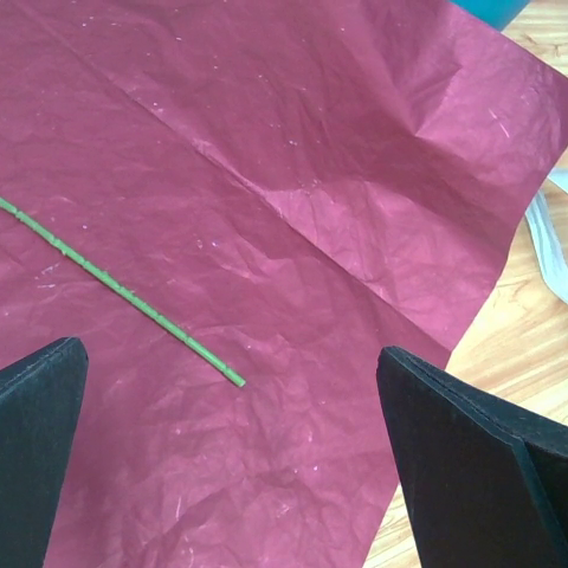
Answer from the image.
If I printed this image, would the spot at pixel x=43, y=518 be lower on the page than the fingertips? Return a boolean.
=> true
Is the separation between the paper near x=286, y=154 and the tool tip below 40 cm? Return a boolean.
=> true
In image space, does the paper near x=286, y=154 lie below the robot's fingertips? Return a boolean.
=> false
